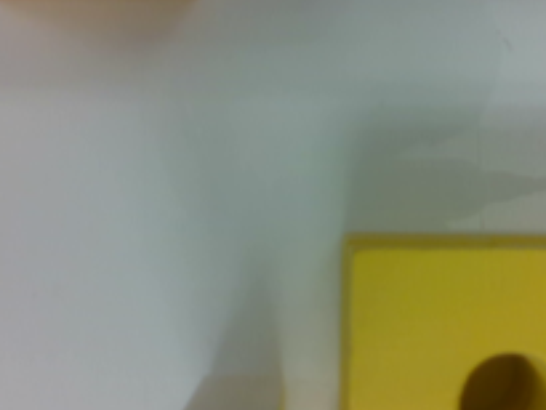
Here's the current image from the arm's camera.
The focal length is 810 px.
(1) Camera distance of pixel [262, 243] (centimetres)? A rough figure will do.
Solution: Its depth is about 15 centimetres.
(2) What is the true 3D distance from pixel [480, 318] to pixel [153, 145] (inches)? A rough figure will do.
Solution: They're about 3 inches apart.
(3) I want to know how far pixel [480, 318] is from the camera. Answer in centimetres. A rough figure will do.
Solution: Roughly 12 centimetres.
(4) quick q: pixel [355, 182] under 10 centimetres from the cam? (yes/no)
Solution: No
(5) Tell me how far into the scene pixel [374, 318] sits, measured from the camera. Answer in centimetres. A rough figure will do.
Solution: Somewhere near 12 centimetres.
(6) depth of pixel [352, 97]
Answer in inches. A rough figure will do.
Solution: It's 6 inches away.
